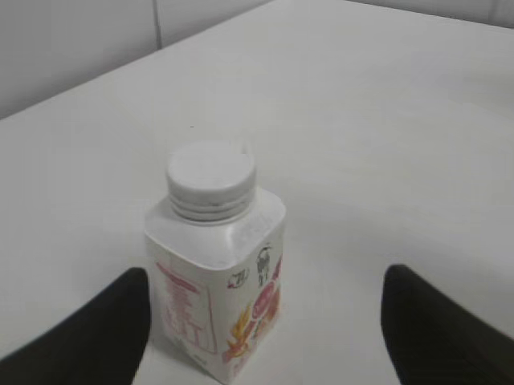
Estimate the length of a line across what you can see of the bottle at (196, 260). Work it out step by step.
Actual size ≈ 6.8 cm
Edge pixels: (147, 257), (280, 266)
Size in pixels = √((280 − 147)² + (266 − 257)²) = 133 px
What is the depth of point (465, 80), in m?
0.492
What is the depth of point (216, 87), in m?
0.472
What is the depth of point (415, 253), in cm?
27.4
